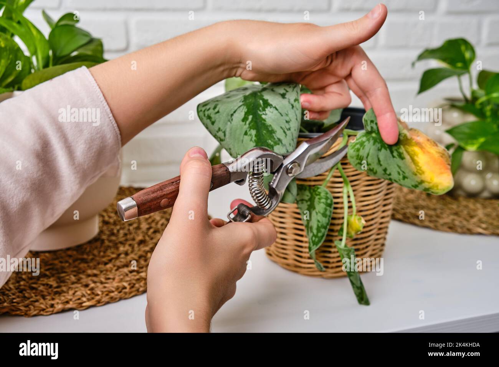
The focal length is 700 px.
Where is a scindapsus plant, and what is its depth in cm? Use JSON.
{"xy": [365, 152], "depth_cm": 58.8}
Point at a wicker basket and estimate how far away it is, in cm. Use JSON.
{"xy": [327, 252], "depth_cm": 64.6}
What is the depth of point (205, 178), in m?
0.51
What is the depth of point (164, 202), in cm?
51.8
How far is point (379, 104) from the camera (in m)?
0.62
